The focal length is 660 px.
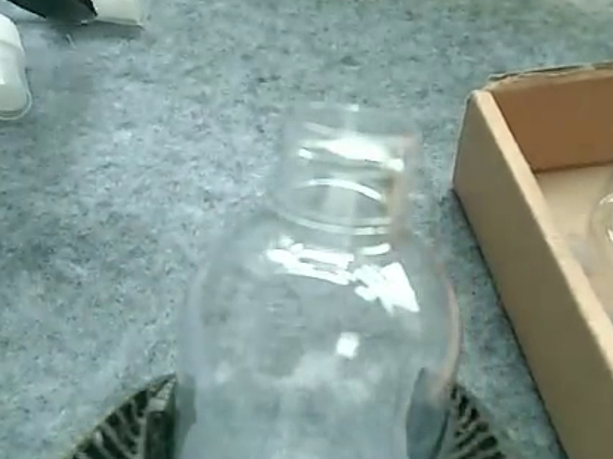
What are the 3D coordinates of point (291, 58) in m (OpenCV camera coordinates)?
(-0.006, -0.070, 0.277)

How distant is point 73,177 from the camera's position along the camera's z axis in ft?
0.776

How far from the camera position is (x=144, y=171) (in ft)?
0.782

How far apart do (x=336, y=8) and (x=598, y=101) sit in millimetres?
127

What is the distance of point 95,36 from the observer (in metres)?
0.286

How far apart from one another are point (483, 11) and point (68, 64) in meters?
0.177

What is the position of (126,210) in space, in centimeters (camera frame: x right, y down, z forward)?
(-6.2, -0.7, 22.7)

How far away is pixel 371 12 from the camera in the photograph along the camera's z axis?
29.6cm

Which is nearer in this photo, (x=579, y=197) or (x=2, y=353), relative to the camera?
(x=2, y=353)

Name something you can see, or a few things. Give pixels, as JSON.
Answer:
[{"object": "uncapped clear bottle", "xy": [318, 306]}]

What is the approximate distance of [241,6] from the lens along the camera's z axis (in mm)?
299

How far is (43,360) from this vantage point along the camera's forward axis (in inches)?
7.57

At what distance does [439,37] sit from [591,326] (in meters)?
0.167

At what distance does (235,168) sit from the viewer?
239mm

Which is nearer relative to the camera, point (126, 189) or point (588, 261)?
point (588, 261)

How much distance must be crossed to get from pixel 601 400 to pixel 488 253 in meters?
0.065

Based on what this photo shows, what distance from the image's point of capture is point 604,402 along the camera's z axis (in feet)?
0.496

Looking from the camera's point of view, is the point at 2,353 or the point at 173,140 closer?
the point at 2,353
